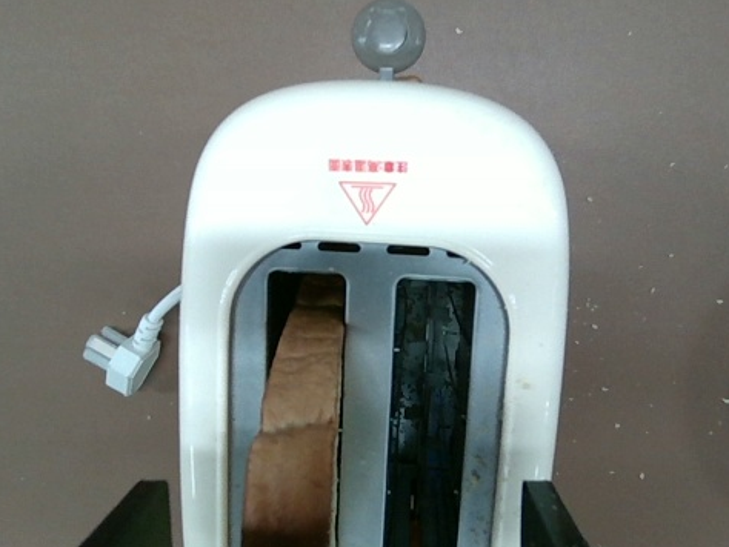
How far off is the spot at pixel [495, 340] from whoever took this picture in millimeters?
188
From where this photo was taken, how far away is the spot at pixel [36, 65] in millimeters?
344
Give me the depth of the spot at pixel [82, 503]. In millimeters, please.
387
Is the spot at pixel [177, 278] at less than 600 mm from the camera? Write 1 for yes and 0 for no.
1
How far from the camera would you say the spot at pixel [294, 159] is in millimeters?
181
